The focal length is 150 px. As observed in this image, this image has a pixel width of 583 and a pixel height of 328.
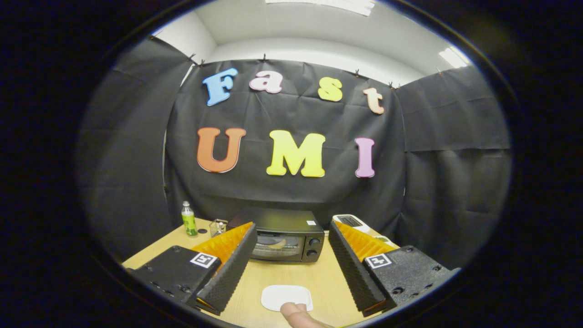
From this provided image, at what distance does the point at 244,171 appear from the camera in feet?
2.680

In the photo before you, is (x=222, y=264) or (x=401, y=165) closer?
(x=222, y=264)

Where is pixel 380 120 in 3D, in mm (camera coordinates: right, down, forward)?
(662, -440, 951)

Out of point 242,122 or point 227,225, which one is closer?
point 227,225

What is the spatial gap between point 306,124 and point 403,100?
3.205 ft

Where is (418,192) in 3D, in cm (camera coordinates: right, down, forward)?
(89.4, 18.7, 79.4)

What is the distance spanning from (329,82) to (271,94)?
1.524 ft

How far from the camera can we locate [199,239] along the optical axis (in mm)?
528

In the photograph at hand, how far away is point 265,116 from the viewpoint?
86.4 cm

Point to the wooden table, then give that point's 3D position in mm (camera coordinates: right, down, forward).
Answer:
(291, 277), at (-11, 421, 379)

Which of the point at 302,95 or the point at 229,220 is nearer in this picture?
the point at 229,220

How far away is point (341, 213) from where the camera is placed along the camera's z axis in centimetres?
88.4

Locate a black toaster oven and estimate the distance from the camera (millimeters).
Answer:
(283,236), 427 millimeters

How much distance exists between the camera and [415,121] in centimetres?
83.5

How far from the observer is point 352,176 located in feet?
2.924

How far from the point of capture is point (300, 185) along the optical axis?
2.794 feet

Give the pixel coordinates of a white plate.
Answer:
[285, 297]

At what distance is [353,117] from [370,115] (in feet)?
0.557

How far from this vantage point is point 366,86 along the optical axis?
0.972 metres

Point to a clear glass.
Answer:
[218, 226]

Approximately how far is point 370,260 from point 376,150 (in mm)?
1040

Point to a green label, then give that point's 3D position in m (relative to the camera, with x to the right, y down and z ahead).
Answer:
[188, 219], at (-0.467, 0.252, 0.499)
